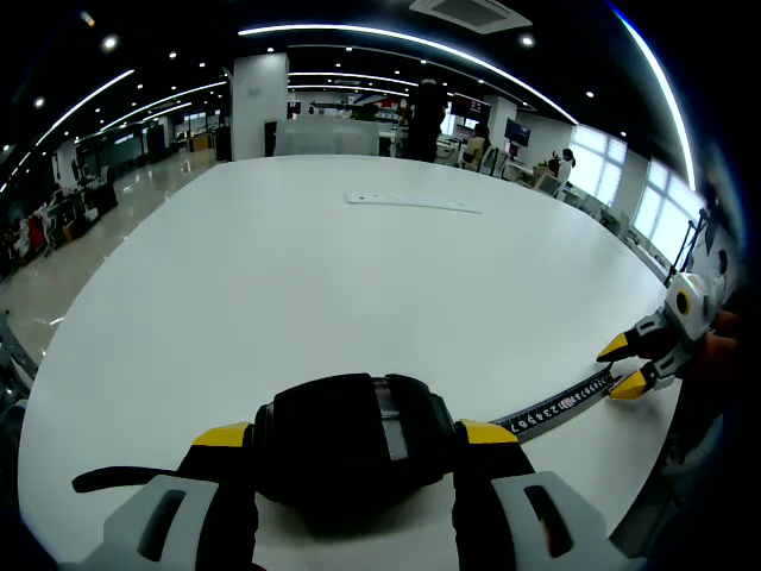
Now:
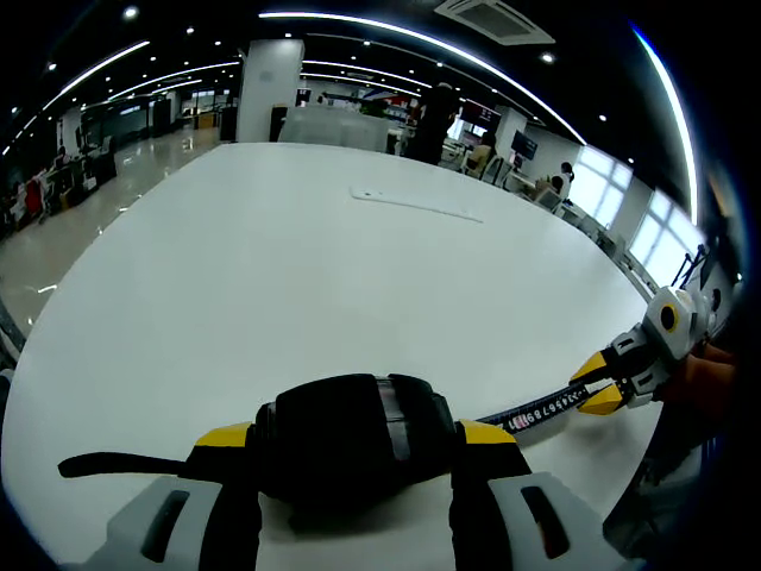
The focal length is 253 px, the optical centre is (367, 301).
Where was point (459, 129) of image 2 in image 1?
[452, 124]
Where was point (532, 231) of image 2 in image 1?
[533, 217]
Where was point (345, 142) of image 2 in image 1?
[340, 149]
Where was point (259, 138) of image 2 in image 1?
[255, 154]
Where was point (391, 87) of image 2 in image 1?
[379, 90]
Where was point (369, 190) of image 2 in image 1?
[364, 194]
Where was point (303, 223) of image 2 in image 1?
[300, 232]
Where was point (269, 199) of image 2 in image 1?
[265, 213]
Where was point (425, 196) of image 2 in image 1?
[421, 194]
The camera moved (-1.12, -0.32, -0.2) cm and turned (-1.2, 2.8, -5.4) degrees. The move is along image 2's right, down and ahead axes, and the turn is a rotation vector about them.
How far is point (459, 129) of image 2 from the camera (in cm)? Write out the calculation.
Same point in image 1: (452, 124)
Lens distortion: too large to triangulate
Depth by eye ≈ 326.0 cm
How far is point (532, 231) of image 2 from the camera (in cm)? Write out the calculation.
Same point in image 1: (533, 217)
Lens distortion: too large to triangulate
Depth by eye ≈ 62.5 cm
